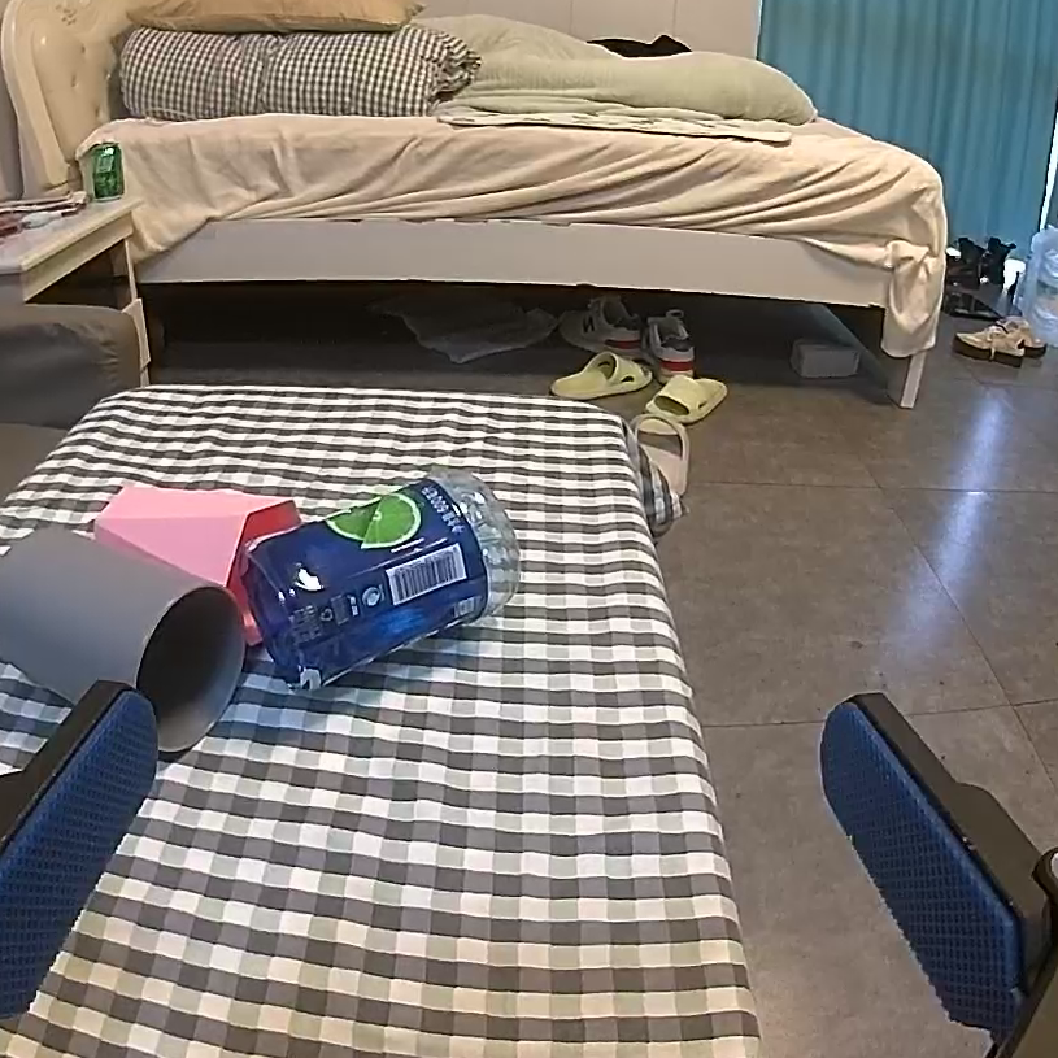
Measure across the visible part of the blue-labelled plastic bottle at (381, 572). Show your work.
Physical span: about 6.0 cm
Endpoints: (355, 507), (409, 640)
Span in the image = sqrt((409 - 355)^2 + (640 - 507)^2) = 144 px
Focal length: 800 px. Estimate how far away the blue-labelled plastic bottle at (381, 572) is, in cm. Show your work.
Depth = focal length * physical span / span in the image = 800 * 6.0 / 144 = 33.3 cm
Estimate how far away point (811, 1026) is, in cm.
59.4
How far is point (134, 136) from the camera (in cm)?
155.2
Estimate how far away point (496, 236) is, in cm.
163.2
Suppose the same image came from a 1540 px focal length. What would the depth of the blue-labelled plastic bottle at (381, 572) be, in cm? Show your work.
Depth = focal length * physical span / span in the image = 1540 * 6.0 / 144 = 64.2 cm
